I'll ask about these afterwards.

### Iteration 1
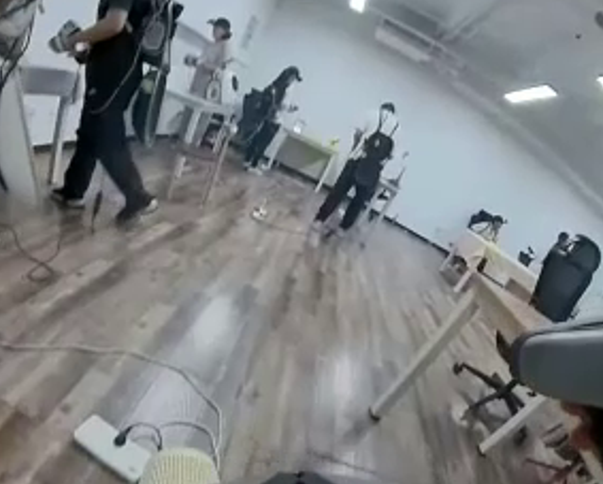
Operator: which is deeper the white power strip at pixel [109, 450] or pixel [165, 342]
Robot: Pixel [165, 342]

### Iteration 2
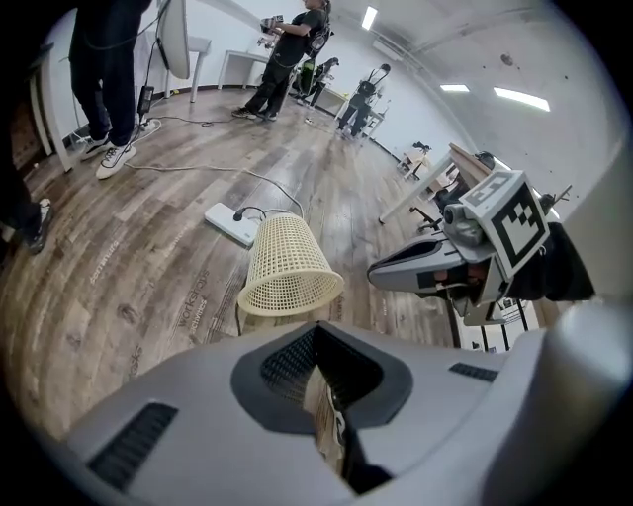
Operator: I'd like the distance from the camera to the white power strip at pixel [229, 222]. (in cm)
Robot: 52 cm
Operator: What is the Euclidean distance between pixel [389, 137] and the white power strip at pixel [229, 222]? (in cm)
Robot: 607 cm

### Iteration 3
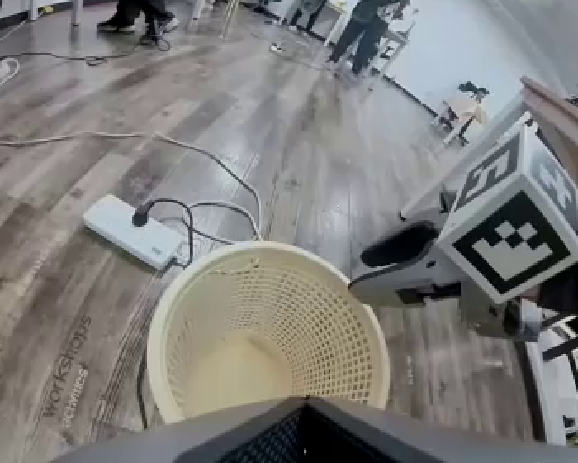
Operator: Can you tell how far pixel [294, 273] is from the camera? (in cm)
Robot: 35 cm
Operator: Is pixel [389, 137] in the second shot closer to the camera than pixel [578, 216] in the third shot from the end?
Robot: Yes
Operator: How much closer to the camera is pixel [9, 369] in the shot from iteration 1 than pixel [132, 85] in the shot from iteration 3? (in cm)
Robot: 20 cm
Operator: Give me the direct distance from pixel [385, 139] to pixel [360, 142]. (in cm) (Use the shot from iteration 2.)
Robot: 208 cm
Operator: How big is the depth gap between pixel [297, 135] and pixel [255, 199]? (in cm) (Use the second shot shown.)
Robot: 78 cm
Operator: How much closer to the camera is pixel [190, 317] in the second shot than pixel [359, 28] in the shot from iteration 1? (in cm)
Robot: 484 cm
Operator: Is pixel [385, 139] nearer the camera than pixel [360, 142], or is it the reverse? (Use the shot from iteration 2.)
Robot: Pixel [360, 142]
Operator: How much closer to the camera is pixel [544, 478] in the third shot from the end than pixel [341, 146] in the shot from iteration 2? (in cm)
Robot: 71 cm
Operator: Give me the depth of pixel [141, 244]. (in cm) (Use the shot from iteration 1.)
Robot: 174 cm
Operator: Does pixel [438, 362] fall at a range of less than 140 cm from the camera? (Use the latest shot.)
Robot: Yes
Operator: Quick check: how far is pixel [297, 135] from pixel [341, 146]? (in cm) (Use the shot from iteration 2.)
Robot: 84 cm
